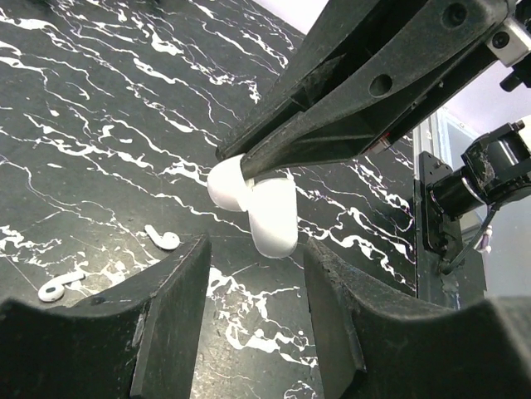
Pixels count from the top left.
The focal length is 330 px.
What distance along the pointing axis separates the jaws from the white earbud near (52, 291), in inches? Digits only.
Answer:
0.7
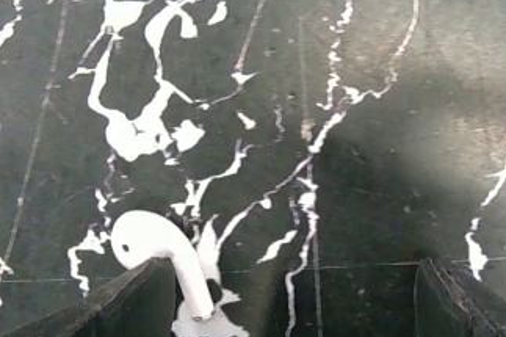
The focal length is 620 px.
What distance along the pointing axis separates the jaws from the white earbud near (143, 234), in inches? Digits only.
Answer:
0.5
